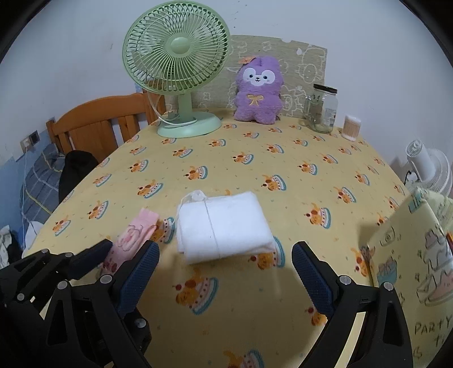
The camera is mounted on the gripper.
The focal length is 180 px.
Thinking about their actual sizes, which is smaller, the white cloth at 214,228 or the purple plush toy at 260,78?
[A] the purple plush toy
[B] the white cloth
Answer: [B]
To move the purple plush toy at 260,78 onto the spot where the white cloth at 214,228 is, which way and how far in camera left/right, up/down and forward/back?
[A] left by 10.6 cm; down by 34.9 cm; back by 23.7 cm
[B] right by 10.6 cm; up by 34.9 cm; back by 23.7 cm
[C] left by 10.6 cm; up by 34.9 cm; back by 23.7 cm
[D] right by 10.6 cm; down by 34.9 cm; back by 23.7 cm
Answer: [A]
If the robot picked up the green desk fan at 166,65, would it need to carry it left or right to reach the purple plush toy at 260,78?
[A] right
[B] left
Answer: [A]
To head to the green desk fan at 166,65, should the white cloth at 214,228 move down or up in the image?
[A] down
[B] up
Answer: [B]
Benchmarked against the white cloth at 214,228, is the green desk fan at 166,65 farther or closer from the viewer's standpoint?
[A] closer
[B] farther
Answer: [B]
